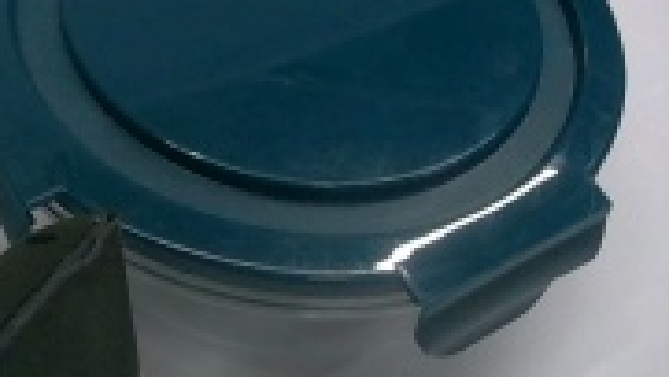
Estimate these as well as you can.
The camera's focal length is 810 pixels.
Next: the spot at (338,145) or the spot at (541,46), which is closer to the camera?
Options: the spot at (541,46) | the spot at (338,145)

the spot at (338,145)

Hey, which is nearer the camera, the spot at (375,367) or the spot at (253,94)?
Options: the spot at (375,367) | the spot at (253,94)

the spot at (253,94)

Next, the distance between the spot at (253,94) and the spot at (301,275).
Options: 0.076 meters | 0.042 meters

0.042 meters

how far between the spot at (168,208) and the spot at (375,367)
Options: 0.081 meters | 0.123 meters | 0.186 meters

0.081 meters

